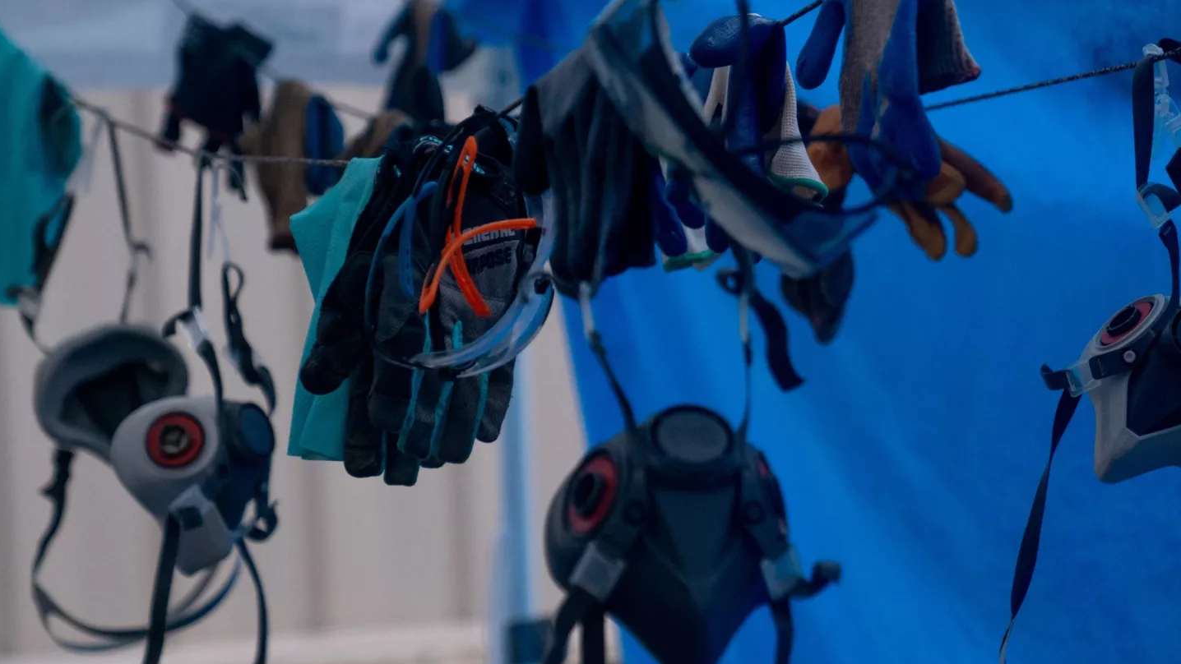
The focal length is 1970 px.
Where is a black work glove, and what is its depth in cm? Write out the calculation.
Location: (353, 320)
Endpoints: (349, 468), (395, 131)
Size in pixels = √((395 - 349)² + (468 - 131)²) = 340 px
True size ≈ 21.4 cm
Distance = focal length × true size / size in pixels = 1970 × 21.4 / 340 = 124.0 cm
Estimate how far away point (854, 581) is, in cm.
167.2
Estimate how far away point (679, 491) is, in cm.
132.3
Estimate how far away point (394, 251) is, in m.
1.228
